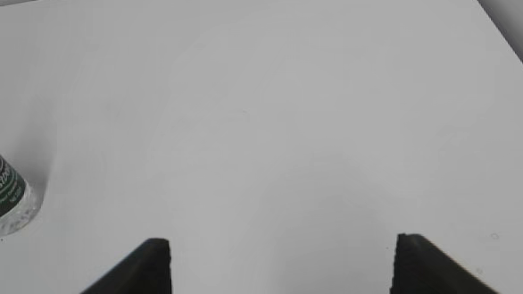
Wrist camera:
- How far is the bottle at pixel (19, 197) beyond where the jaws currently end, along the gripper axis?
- 259 mm
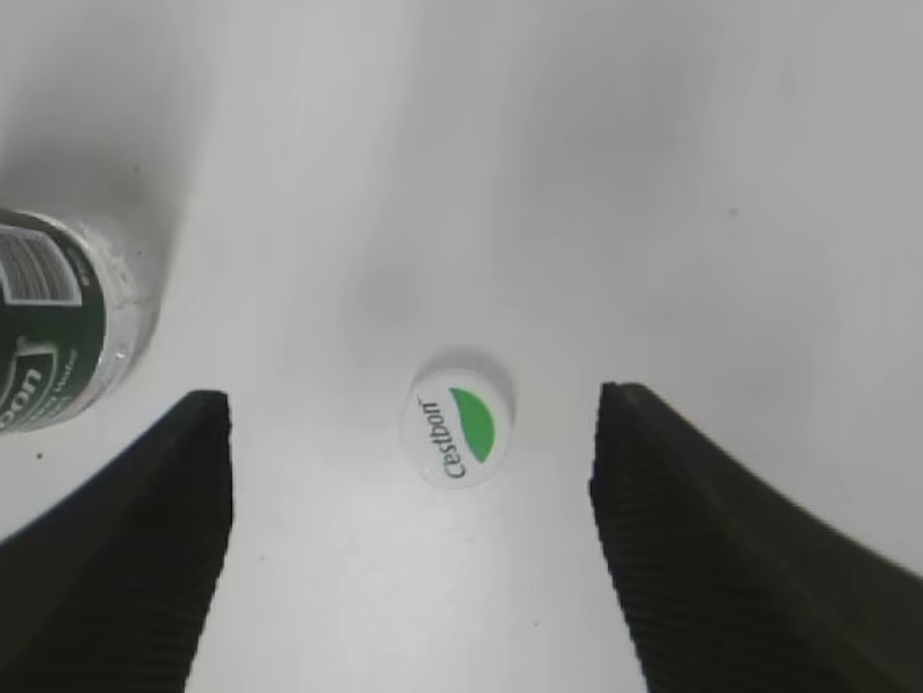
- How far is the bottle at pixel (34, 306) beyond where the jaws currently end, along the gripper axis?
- 62 mm
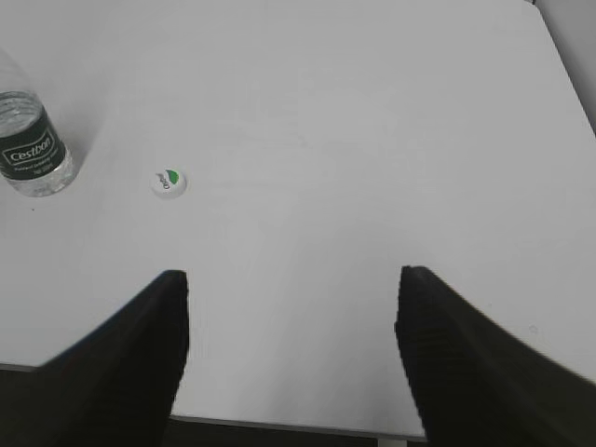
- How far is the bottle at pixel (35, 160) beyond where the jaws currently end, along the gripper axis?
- 273 mm
